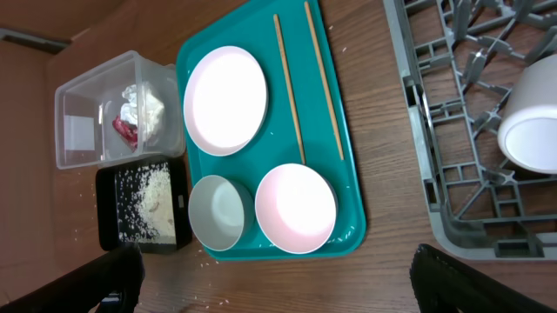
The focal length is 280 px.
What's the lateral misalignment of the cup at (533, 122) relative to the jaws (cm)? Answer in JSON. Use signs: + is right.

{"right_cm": 18}

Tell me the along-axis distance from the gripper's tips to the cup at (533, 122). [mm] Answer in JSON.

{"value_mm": 123}

